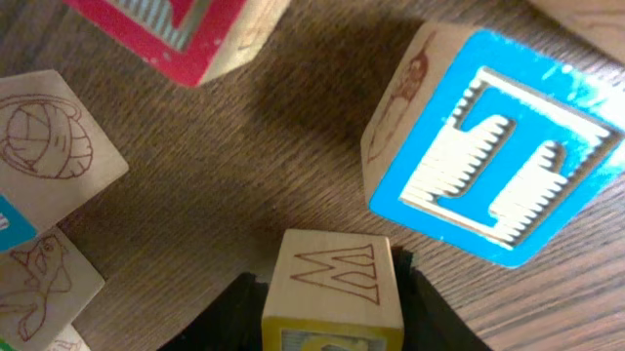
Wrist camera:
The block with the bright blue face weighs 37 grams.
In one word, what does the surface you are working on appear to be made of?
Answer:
Wood
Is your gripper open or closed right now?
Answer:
My gripper is closed around a block.
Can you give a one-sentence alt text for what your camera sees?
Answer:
A robot gripper with black fingers holds a toy block above a brown surface scattered with other decorated blocks.
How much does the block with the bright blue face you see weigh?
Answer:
37 grams
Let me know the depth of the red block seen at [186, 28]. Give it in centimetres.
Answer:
~4.3 centimetres.
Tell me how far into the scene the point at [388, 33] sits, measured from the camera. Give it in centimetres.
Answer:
~6.8 centimetres.
